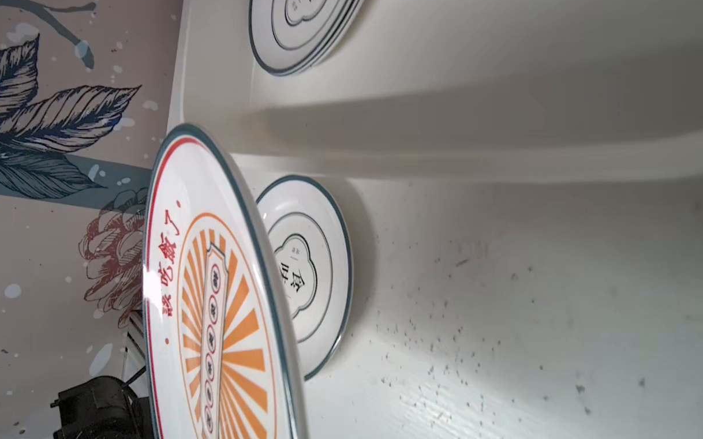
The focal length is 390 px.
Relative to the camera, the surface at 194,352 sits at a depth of 0.17 m.
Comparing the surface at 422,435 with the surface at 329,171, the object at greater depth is the surface at 329,171.
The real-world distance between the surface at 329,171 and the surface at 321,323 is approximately 0.13 m.
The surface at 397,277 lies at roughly 0.29 m from the camera.
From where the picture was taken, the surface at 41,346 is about 0.63 m away.
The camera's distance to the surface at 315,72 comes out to 0.38 m.
